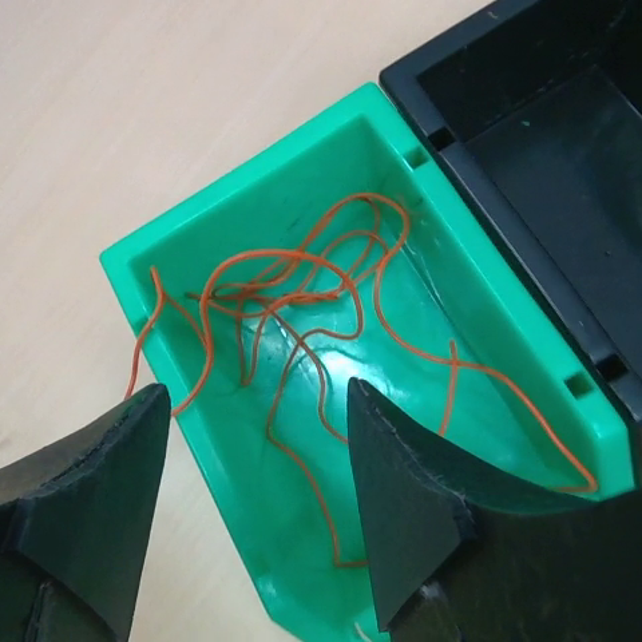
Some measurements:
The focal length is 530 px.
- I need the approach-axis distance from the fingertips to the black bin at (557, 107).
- 0.149 m.
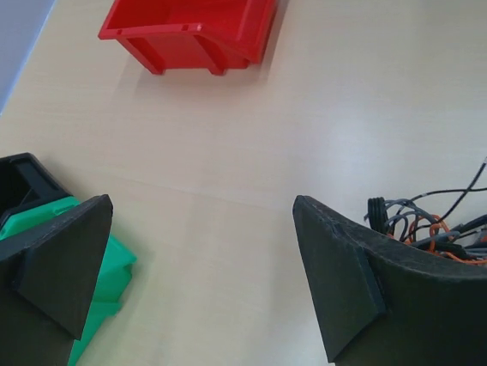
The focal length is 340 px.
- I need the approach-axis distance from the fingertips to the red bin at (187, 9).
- 0.357 m.
